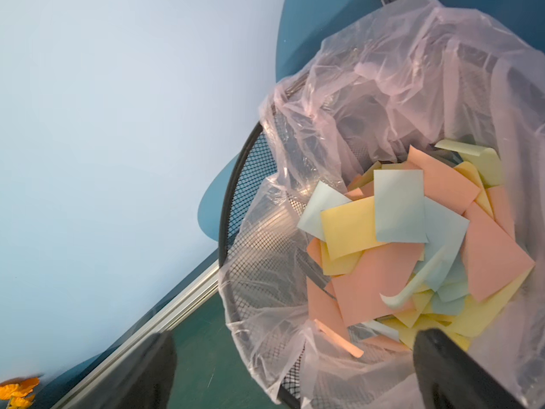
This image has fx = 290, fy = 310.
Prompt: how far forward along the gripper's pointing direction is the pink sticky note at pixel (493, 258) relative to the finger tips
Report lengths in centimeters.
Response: 12.6 centimeters.

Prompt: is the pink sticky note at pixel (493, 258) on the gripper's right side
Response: Yes.

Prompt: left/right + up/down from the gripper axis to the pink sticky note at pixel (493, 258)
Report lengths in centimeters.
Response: Right 16.5 centimeters, down 6.1 centimeters.

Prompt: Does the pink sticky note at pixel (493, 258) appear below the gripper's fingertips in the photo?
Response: No.

